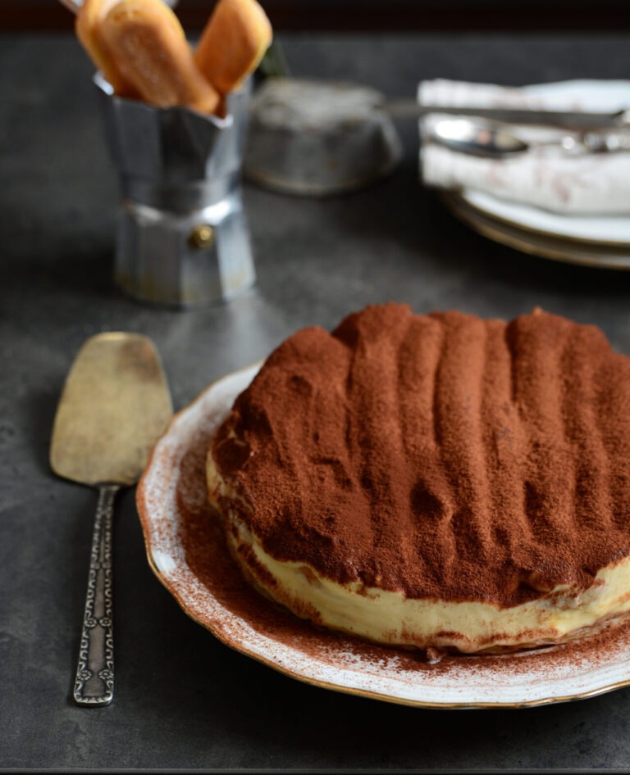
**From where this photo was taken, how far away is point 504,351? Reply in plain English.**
I'd say 66.9 cm.

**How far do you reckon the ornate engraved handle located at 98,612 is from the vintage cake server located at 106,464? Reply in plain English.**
About 9.2 cm apart.

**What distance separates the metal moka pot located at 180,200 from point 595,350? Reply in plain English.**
roughly 25.2 cm

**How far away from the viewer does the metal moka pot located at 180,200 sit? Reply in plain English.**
The metal moka pot located at 180,200 sits about 78.7 cm away.

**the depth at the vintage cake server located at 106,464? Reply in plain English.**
Around 68.8 cm.

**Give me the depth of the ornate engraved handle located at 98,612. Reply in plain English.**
It's 61.8 cm away.

